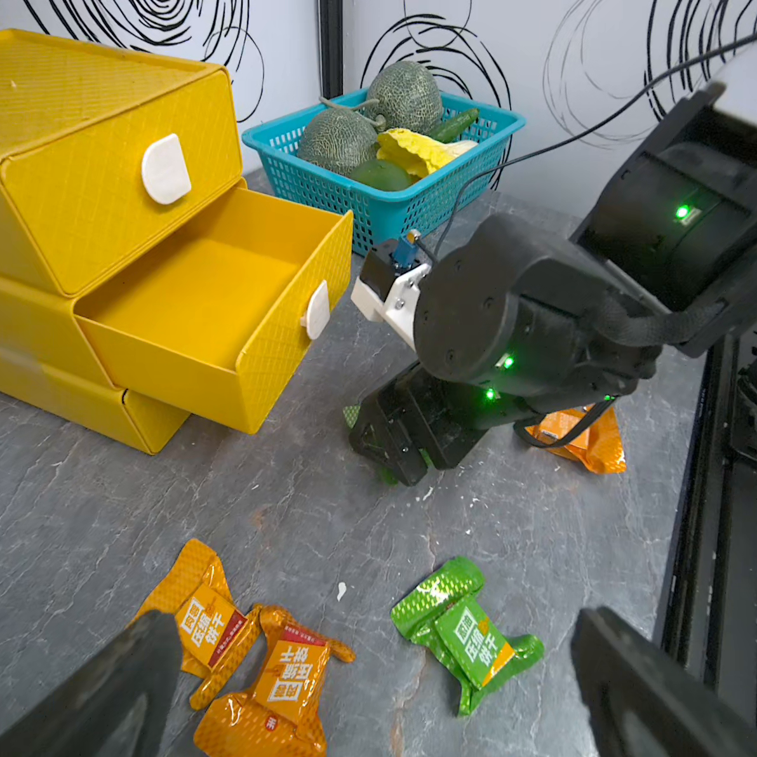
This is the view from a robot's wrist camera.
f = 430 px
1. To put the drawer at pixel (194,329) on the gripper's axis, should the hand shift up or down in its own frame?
down
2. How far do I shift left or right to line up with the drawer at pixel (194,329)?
left by 14.3 cm
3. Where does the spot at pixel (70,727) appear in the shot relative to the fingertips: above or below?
below
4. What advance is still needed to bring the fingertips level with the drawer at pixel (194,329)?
approximately 25.9 cm
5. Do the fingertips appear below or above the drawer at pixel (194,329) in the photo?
below
